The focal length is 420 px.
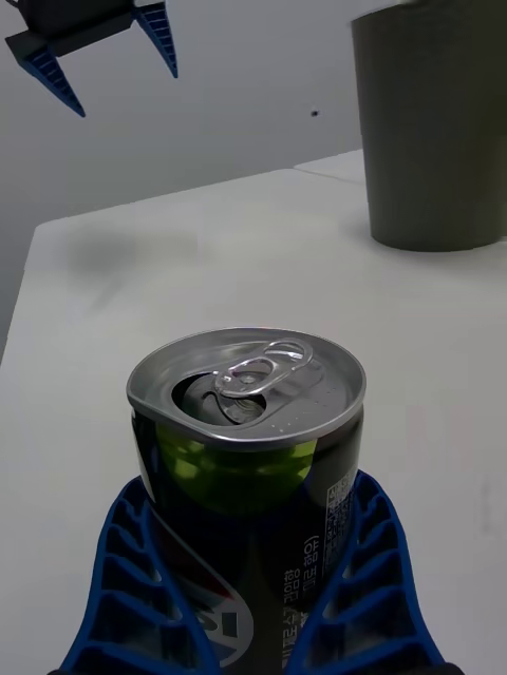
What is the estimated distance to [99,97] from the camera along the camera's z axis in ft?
4.208

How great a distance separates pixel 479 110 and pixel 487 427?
296 mm

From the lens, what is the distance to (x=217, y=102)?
138.9cm

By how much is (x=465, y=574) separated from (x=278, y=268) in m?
0.354

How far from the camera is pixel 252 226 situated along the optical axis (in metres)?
0.617

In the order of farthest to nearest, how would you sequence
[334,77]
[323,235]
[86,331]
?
[334,77], [323,235], [86,331]

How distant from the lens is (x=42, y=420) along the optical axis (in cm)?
28.0

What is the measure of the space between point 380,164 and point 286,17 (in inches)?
49.30

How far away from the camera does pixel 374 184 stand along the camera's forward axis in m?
0.463

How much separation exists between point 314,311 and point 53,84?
0.366m

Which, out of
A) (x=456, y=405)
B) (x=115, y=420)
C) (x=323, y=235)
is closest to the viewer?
(x=456, y=405)

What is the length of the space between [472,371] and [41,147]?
4.718 feet

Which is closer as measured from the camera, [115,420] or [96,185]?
[115,420]

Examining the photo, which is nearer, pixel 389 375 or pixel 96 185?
pixel 389 375

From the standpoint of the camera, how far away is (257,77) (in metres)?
1.395

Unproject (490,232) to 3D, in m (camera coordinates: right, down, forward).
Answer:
(0.252, -0.113, 0.429)

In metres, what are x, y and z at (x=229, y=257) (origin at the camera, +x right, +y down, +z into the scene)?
(-0.024, -0.104, 0.520)

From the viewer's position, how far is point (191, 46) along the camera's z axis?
1299 millimetres

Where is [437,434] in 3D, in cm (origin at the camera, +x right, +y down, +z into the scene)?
(10.4, 5.2, 22.7)

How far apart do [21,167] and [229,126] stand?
27.32 inches

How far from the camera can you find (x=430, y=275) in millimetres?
395

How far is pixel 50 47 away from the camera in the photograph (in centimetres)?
42.7
